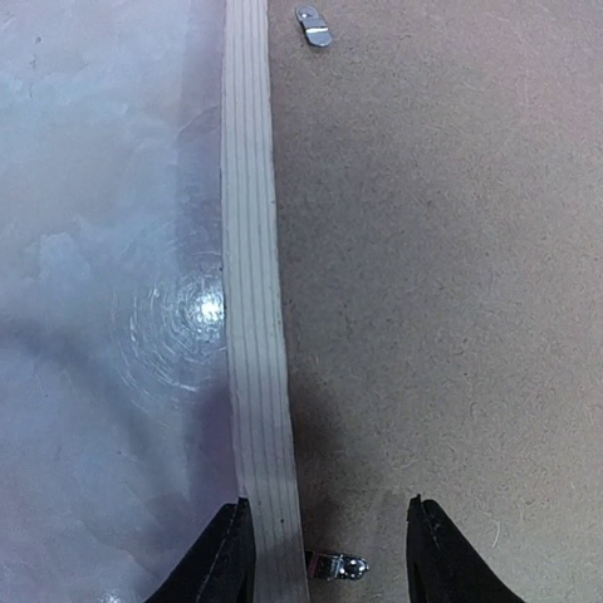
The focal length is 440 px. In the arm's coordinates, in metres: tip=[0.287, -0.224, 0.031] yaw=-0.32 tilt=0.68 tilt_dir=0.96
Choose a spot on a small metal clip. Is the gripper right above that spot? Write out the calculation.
Small metal clip: pixel (338, 567)
Spot straight below the gripper: (313, 502)
Offset right in the image: about 0.007 m
Offset up in the image: about -0.020 m
Image right, in the arm's axes = (cos(yaw), sin(yaw)) = (cos(-0.32), sin(-0.32)) = (0.949, -0.315)
Image up, in the arm's axes = (-sin(yaw), cos(yaw)) = (0.315, 0.949)
Move = offset right * image right + offset up * image up = 0.007 * (0.949, -0.315) + (-0.020) * (0.315, 0.949) = (0.000, -0.021) m
Goal = tip + move = (0.287, -0.224) + (0.000, -0.021) = (0.287, -0.245) m
Distance to move = sqrt(0.000^2 + (-0.021)^2) = 0.021 m
Lined up (within 0.02 m)? 0.021 >= 0.02, so no
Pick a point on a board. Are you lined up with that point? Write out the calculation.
Board: pixel (486, 251)
Spot straight below the gripper: (313, 502)
Offset right in the image: about 0.057 m
Offset up in the image: about 0.072 m
Image right, in the arm's axes = (cos(yaw), sin(yaw)) = (cos(-0.32), sin(-0.32)) = (0.949, -0.315)
Image up, in the arm's axes = (-sin(yaw), cos(yaw)) = (0.315, 0.949)
Move = offset right * image right + offset up * image up = 0.057 * (0.949, -0.315) + 0.072 * (0.315, 0.949) = (0.077, 0.050) m
Goal = tip + move = (0.287, -0.224) + (0.077, 0.050) = (0.364, -0.174) m
Distance to move = sqrt(0.077^2 + 0.050^2) = 0.092 m
Lined up (within 0.02 m)? 0.092 >= 0.02, so no
